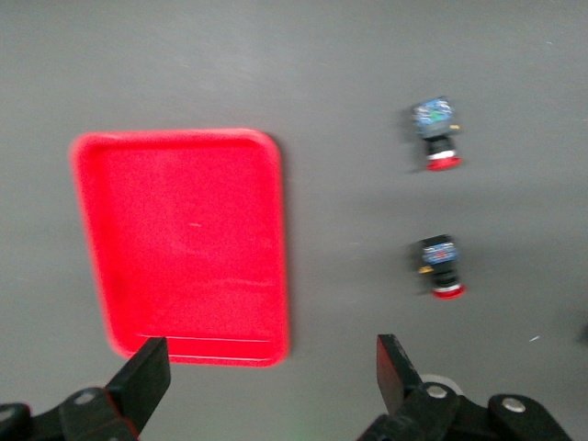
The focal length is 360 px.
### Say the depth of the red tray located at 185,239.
48.9 cm

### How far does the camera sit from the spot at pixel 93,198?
47.5 cm

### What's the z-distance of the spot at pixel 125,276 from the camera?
51.7 cm

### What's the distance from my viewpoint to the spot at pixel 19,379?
60.0 cm

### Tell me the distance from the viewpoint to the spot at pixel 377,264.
47.0 cm

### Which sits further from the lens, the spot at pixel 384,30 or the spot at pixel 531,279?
the spot at pixel 531,279

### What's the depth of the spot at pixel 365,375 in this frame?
51.9 cm

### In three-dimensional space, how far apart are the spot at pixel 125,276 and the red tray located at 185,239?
11.5 cm

